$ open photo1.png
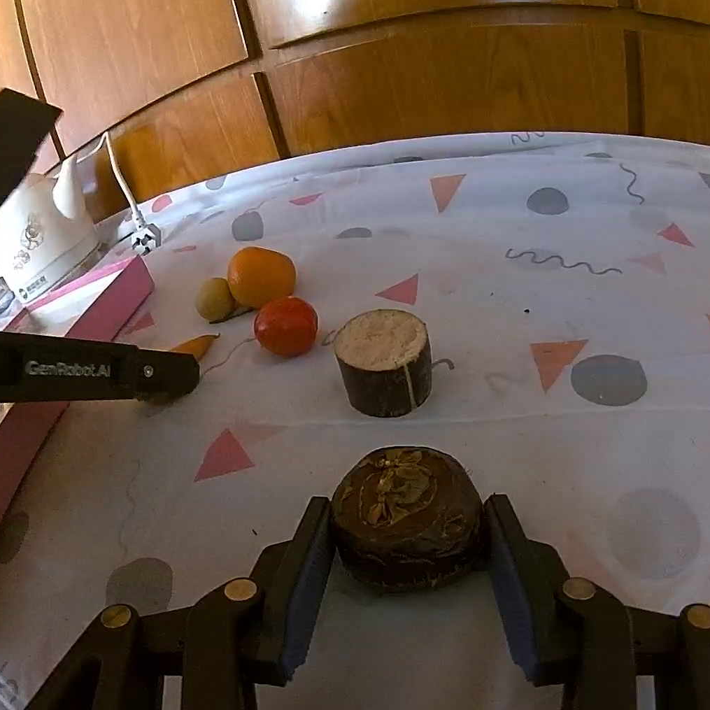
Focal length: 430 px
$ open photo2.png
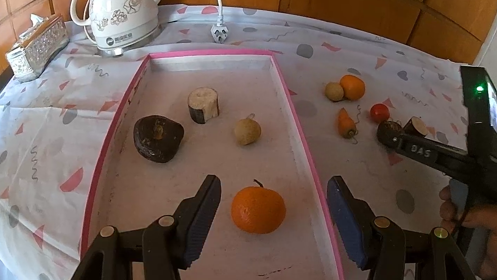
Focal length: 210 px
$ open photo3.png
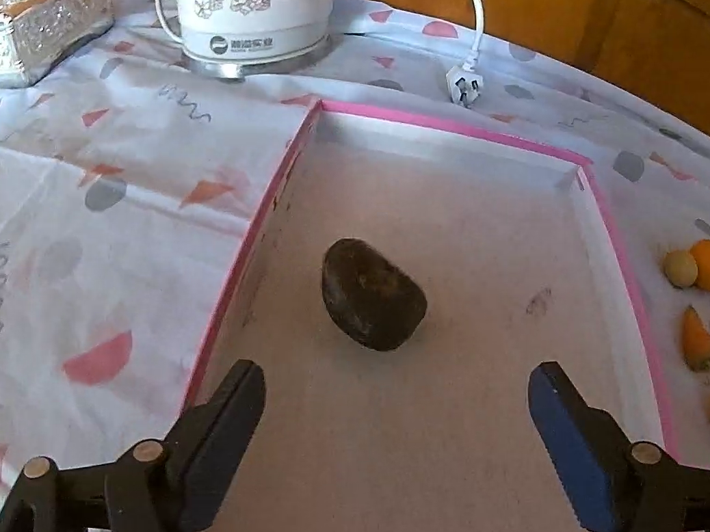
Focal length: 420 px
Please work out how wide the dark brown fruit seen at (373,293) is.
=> 0.032 m
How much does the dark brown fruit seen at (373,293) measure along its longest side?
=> 0.046 m
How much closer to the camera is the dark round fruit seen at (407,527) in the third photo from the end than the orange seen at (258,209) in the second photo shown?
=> 0.033 m
